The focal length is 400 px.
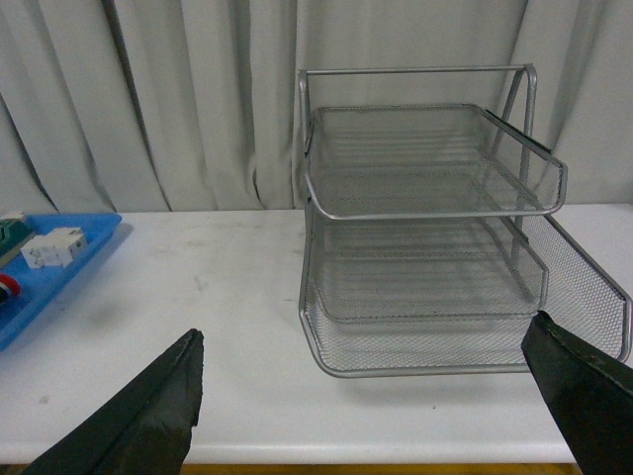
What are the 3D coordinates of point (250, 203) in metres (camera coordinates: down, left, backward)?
(-0.071, 0.121, -0.720)

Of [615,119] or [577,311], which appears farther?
[615,119]

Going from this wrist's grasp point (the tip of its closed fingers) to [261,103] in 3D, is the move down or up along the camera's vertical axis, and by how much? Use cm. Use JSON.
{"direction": "up", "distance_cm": 23.8}

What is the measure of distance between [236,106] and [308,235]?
324 mm

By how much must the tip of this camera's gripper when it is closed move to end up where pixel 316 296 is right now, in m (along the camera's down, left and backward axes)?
(0.027, 0.008, -0.258)

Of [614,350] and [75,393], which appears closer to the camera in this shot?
[614,350]

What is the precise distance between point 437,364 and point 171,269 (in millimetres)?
424

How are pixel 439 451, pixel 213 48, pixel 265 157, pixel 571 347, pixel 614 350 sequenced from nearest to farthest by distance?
pixel 571 347 → pixel 614 350 → pixel 439 451 → pixel 213 48 → pixel 265 157

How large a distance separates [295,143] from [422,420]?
45.4 centimetres

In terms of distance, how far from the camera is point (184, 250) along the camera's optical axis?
2.080ft

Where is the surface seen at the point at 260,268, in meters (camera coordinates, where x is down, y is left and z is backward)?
(0.039, 0.083, -0.584)

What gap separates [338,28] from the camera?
22.76 inches

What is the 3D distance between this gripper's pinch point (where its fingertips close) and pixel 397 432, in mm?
305

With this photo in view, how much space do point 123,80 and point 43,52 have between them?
0.112m

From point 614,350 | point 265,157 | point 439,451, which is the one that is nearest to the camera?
point 614,350

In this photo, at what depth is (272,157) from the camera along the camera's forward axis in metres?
0.662

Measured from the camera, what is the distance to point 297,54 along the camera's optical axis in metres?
0.574

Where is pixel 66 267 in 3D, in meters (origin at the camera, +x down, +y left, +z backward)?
(0.036, 0.350, -0.546)

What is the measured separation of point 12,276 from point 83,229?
0.132m

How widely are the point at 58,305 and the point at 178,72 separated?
381 mm

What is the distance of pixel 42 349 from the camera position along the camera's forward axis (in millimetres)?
463

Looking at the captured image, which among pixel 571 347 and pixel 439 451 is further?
pixel 439 451

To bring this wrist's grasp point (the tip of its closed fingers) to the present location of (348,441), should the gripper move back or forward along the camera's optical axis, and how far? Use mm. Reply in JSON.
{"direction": "forward", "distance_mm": 252}

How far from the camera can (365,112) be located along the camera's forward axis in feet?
2.159

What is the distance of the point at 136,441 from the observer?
0.225 feet

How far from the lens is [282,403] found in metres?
0.390

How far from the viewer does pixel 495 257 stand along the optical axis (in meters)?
0.587
